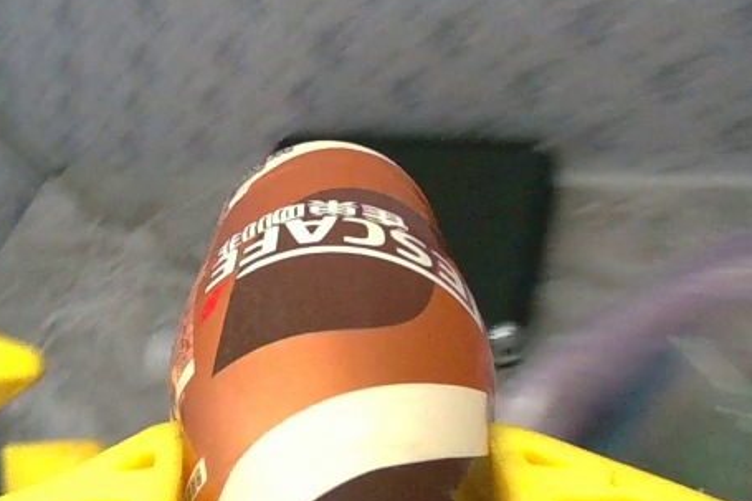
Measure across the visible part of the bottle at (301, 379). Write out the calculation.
Physical size ≈ 4.6 cm
Edge pixels: (172, 381), (493, 378)
Apparent size = √((493 - 172)² + (381 - 378)²) = 321 px
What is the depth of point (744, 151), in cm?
56.5
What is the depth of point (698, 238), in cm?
54.7
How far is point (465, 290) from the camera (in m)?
0.102
